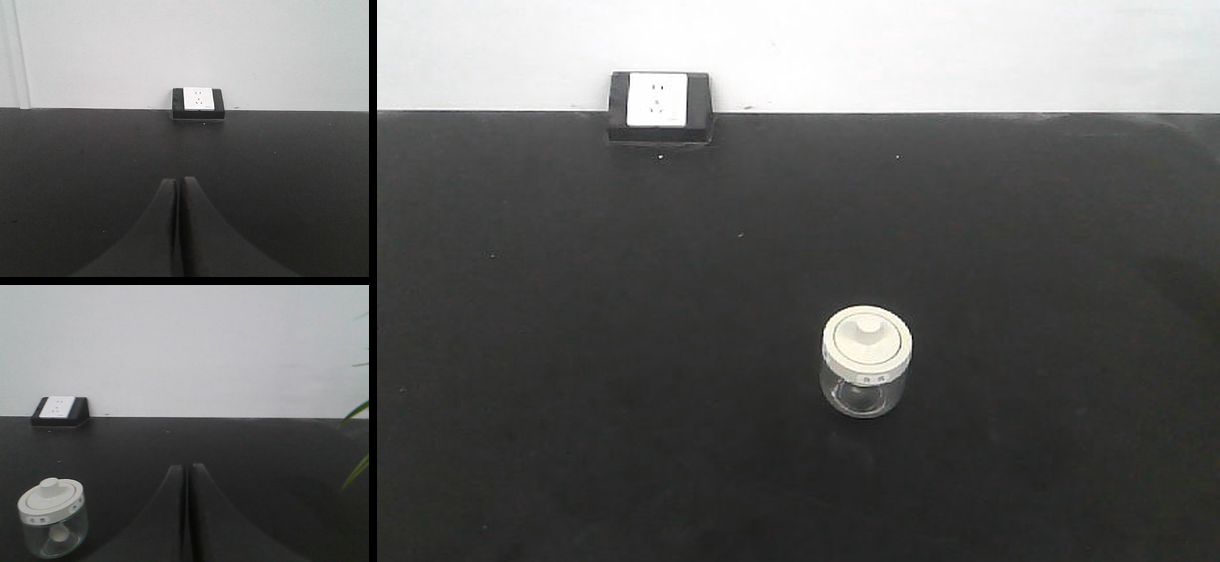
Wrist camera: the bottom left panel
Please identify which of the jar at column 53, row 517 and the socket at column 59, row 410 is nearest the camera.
jar
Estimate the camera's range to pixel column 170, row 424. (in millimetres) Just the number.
866
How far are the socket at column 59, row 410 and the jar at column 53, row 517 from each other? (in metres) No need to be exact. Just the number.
0.58
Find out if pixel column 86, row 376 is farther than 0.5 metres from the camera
yes
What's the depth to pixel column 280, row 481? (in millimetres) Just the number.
567
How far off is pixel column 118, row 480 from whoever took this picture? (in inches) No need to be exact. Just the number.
23
